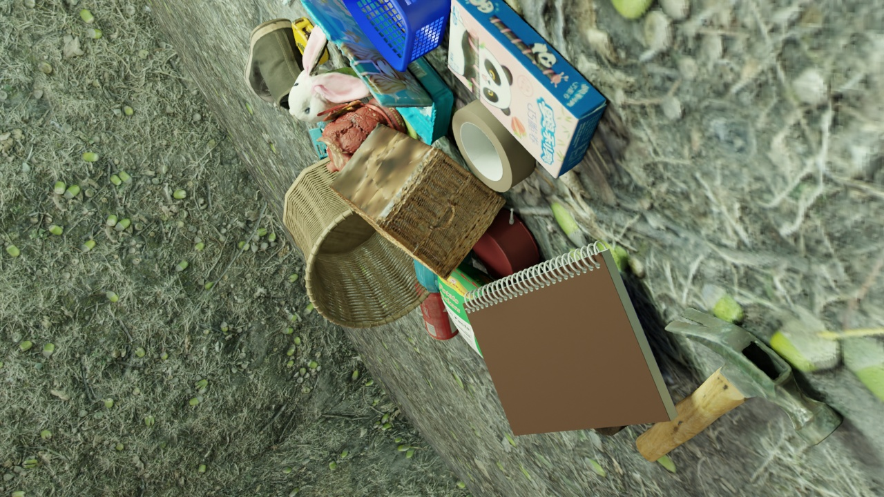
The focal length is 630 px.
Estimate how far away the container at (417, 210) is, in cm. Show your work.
Edge pixels: (355, 151), (476, 243)
Physical span ~ 18.0 cm
Span in the image = sqrt((476 - 355)**2 + (243 - 151)**2) = 152 px
Distance from the camera = focal length * physical span / span in the image = 630 * 18.0 / 152 = 74.6 cm
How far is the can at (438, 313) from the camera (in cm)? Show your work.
Edge pixels: (429, 293), (450, 339)
Physical span ~ 8.9 cm
Span in the image = sqrt((450 - 429)**2 + (339 - 293)**2) = 51 px
Distance from the camera = focal length * physical span / span in the image = 630 * 8.9 / 51 = 109.9 cm
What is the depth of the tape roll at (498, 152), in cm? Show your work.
Edge pixels: (454, 113), (520, 182)
Physical span ~ 9.5 cm
Span in the image = sqrt((520 - 454)**2 + (182 - 113)**2) = 95 px
Distance from the camera = focal length * physical span / span in the image = 630 * 9.5 / 95 = 63.0 cm
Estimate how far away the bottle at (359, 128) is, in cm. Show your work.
Edge pixels: (327, 166), (404, 122)
Physical span ~ 12.0 cm
Span in the image = sqrt((404 - 327)**2 + (166 - 122)**2) = 89 px
Distance from the camera = focal length * physical span / span in the image = 630 * 12.0 / 89 = 84.9 cm
